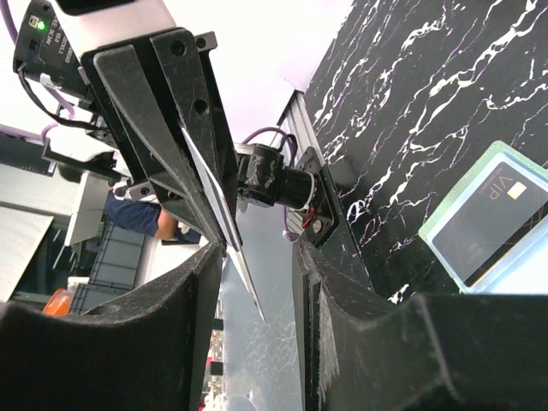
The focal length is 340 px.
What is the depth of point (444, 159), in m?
0.32
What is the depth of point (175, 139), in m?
0.18
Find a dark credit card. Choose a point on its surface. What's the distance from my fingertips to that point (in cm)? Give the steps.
Where the fingertips would meet: pixel (256, 246), depth ≈ 14.9 cm
Dark credit card: pixel (503, 210), depth ≈ 24.2 cm
Forward = object depth - fingertip depth = 24.2 - 14.9 = 9.3 cm
Right of the fingertips ≈ 17.4 cm
Down from the fingertips ≈ -1.6 cm
Straight-line distance = √(forward² + right² + down²) = √(9.3² + 17.4² + (-1.6)²) = 19.8 cm
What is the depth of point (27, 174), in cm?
319.0
